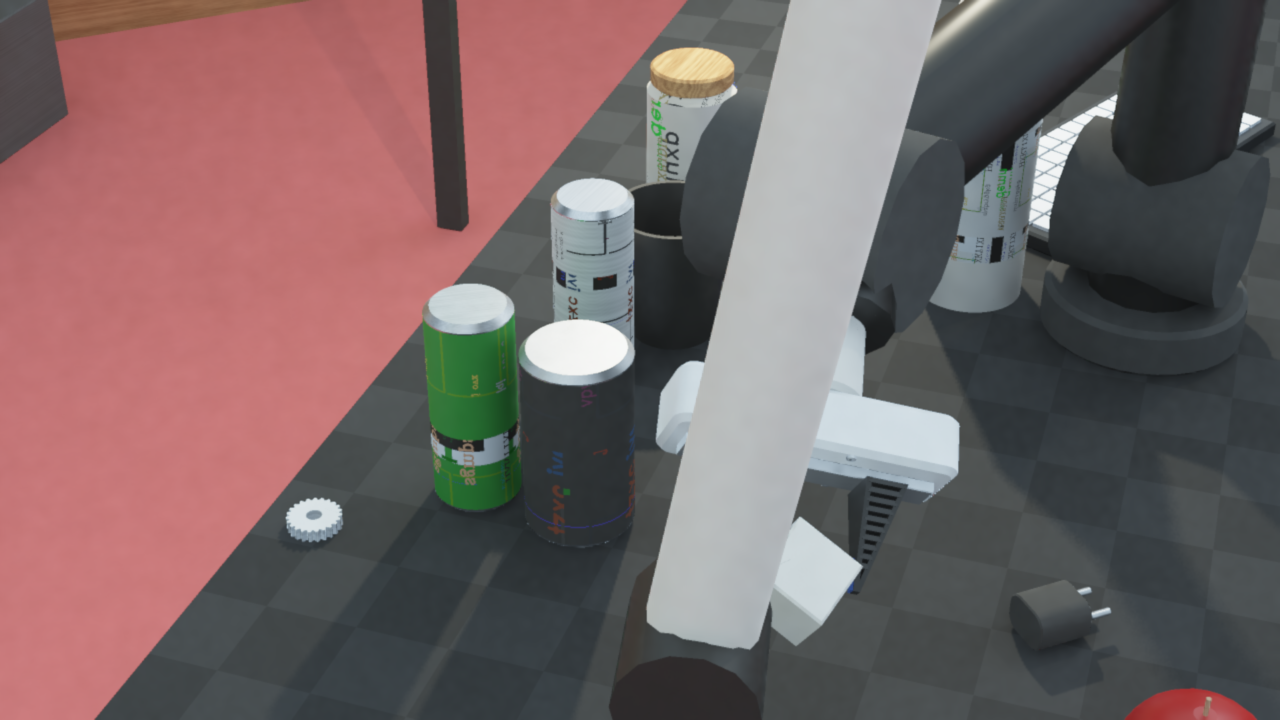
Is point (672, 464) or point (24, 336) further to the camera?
point (24, 336)

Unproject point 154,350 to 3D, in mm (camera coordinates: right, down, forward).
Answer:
(-788, -15, 3027)

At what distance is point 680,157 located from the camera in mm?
1407

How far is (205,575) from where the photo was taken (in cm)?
255.0

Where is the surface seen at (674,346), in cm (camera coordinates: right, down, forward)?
(2.4, -0.9, 128.0)

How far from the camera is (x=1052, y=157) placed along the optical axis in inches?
58.61

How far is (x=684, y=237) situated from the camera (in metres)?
0.983

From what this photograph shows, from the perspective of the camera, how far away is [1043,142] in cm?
151.1

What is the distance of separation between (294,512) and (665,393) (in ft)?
0.989

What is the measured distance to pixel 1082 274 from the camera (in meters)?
1.299

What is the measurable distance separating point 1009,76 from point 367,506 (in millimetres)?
456

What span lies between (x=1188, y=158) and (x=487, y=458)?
19.27 inches

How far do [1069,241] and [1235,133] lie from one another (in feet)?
0.414

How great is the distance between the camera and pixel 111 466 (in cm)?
276.1

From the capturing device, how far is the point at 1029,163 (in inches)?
50.08

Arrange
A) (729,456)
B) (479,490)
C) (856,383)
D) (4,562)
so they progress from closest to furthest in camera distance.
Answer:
(729,456) → (856,383) → (479,490) → (4,562)

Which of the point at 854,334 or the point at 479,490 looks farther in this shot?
the point at 479,490
